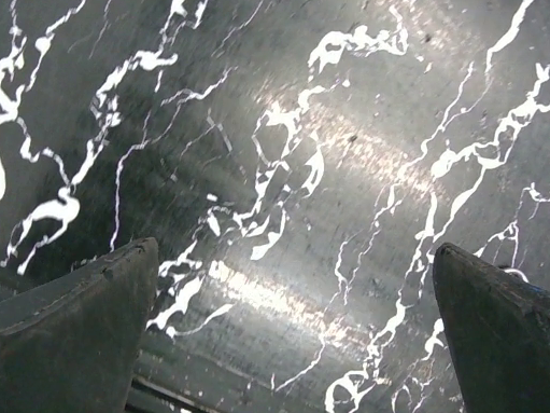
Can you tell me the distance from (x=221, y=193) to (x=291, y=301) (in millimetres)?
82

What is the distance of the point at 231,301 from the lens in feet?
0.965

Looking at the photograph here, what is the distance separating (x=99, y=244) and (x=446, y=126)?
0.750 feet

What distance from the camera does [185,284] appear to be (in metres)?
0.288

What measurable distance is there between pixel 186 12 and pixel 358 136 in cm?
12.6

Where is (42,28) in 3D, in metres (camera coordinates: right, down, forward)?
(-0.127, -0.097, 0.258)

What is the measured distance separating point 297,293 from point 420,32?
184 mm

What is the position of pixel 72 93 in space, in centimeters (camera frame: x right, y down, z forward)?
(-11.3, -6.3, 26.4)

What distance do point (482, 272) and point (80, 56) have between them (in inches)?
9.47

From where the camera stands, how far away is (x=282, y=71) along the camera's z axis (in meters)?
0.280

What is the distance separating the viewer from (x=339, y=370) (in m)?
0.311

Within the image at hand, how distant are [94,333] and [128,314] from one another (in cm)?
2.1

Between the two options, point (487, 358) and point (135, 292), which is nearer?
point (487, 358)

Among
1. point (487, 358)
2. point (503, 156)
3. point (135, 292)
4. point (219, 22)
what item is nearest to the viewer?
point (487, 358)

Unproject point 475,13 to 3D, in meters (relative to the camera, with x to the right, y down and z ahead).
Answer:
(0.131, -0.126, 0.293)

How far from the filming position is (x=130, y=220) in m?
0.278

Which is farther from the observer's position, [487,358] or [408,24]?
[408,24]

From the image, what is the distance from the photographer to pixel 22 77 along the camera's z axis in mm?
260

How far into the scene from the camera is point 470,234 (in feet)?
1.026

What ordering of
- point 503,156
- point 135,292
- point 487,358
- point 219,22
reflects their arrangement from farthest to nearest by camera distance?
point 503,156 > point 219,22 > point 135,292 > point 487,358

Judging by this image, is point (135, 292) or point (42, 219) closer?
point (135, 292)

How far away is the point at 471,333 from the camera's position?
4.54 inches

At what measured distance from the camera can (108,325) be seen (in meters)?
0.116
